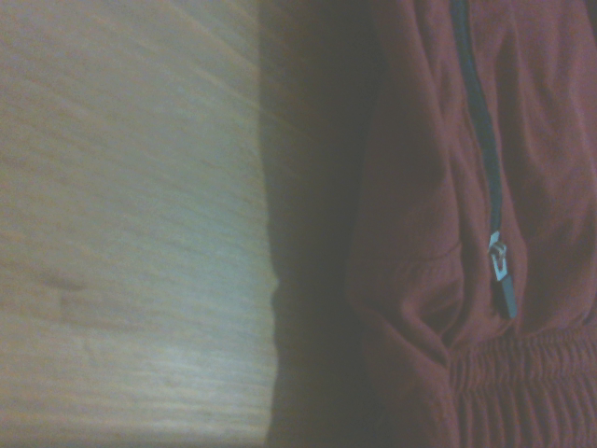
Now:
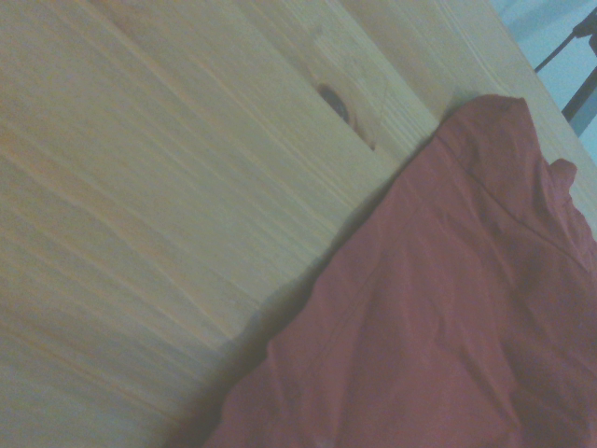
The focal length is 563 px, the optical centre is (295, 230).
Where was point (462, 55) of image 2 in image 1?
out of view
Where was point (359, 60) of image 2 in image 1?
out of view
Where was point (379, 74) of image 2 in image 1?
out of view
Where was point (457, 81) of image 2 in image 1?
out of view
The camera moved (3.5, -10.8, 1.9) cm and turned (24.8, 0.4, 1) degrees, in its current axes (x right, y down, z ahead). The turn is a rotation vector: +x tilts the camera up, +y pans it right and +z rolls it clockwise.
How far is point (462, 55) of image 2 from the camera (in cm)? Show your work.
In image 1: out of view, so can't triangulate
Depth by eye ≈ 34.7 cm
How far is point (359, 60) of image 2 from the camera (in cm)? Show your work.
In image 1: out of view, so can't triangulate
Depth by eye ≈ 25.5 cm
